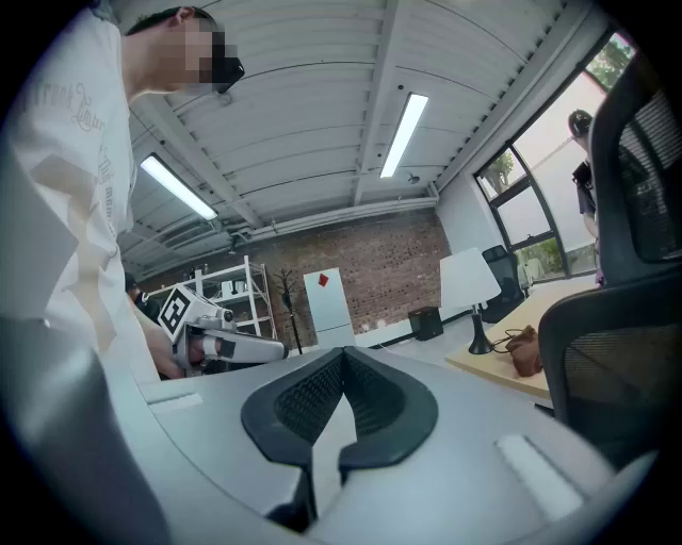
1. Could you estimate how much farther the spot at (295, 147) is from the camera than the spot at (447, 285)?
approximately 1.18 m
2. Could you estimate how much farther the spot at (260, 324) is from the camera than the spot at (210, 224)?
approximately 0.47 m
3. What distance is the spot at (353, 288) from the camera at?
approximately 3.01 m
